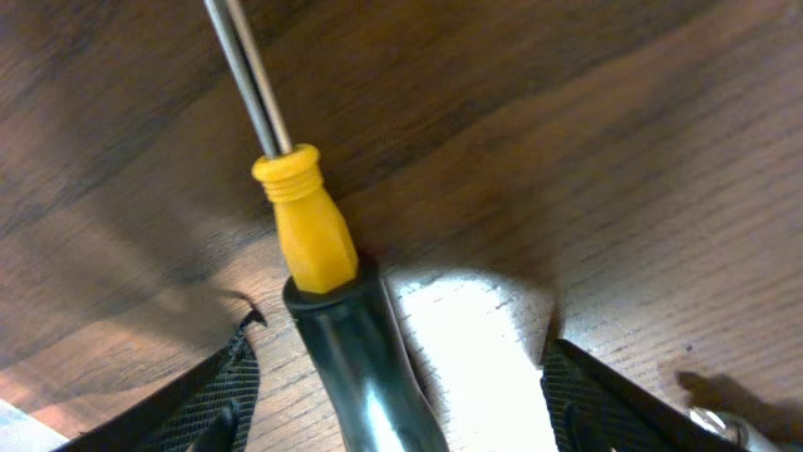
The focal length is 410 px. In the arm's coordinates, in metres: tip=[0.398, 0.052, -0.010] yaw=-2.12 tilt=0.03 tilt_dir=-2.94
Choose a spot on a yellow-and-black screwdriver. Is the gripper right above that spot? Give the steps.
Yellow-and-black screwdriver: at (335, 296)
Spot straight below the gripper: (396, 373)
Offset right in the image: about -0.011 m
Offset up in the image: about 0.032 m
Image right, in the arm's axes = (cos(yaw), sin(yaw)) = (cos(-2.12), sin(-2.12)) = (-0.522, -0.853)
Image up, in the arm's axes = (-sin(yaw), cos(yaw)) = (0.853, -0.522)
Move = offset right * image right + offset up * image up = -0.011 * (-0.522, -0.853) + 0.032 * (0.853, -0.522) = (0.033, -0.007) m
Target = tip + move = (0.398, 0.052) + (0.033, -0.007) = (0.431, 0.045) m
Length of the move = sqrt(0.033^2 + (-0.007)^2) = 0.034 m
Lined up (within 0.02 m)? 0.034 >= 0.02, so no
